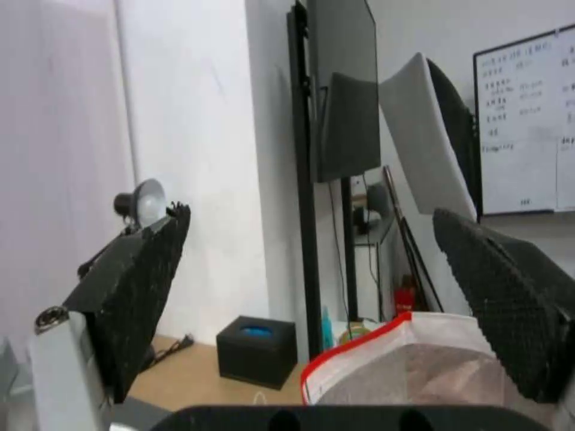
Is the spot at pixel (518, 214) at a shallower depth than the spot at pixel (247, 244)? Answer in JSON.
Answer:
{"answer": false}
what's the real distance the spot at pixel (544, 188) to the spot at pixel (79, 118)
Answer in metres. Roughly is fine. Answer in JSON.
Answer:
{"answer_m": 2.9}
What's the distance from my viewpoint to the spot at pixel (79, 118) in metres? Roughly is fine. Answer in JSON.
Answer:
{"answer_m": 1.1}
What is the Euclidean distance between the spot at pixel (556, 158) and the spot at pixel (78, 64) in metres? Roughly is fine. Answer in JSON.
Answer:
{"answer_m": 2.9}
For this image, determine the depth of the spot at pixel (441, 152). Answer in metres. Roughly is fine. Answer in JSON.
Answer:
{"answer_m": 1.4}
